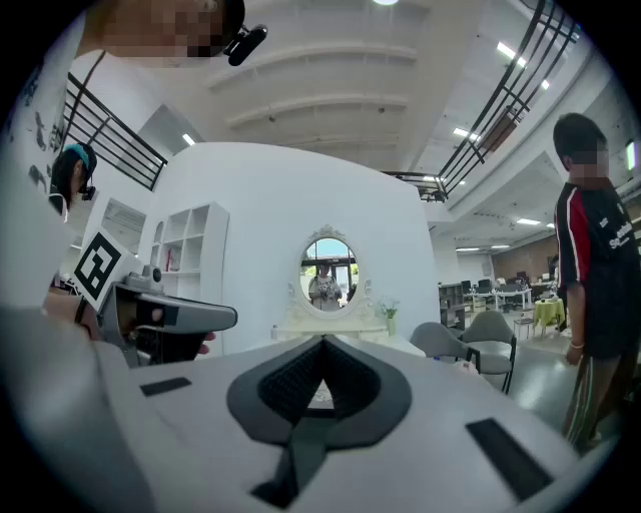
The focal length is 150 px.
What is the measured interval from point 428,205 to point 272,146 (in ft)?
10.413

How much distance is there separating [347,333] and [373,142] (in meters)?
5.258

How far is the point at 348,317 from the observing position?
1058mm

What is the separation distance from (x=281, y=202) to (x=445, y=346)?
5.970ft

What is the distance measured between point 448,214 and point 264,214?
3650 millimetres

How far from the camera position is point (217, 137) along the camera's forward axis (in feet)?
10.790

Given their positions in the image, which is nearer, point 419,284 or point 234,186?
point 419,284

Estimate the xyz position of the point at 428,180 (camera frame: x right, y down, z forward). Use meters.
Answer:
(2.560, -1.905, 3.023)

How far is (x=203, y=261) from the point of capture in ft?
3.490

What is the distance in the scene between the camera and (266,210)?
1.303 meters

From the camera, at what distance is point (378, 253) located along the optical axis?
3.786 ft

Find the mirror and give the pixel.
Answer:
(328, 270)

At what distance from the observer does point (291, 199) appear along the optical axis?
130.0cm

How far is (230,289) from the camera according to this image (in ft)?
3.960

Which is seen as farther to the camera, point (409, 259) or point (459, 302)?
point (459, 302)

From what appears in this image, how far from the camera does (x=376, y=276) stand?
3.682ft

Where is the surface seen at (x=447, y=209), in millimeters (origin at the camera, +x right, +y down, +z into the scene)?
(2785, -1100, 2758)

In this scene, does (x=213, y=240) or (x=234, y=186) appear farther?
(x=234, y=186)
